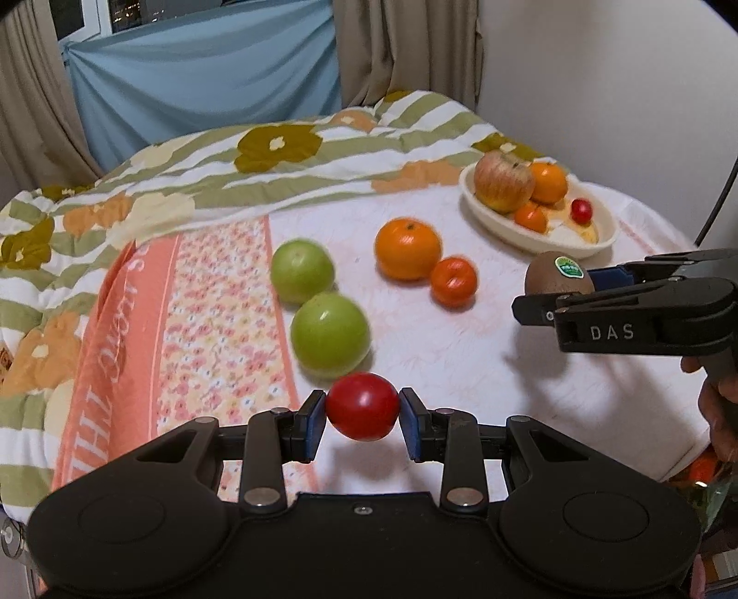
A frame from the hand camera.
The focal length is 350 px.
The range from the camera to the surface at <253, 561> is 0.044 meters.
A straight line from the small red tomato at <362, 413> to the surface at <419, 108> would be 1.216 meters long.
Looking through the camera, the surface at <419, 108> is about 1.039 meters away.
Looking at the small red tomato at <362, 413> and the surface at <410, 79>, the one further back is the surface at <410, 79>.
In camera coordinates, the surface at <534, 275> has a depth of 0.197 meters.
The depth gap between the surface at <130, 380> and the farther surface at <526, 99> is 0.804 meters.
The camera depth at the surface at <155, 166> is 0.929 meters.
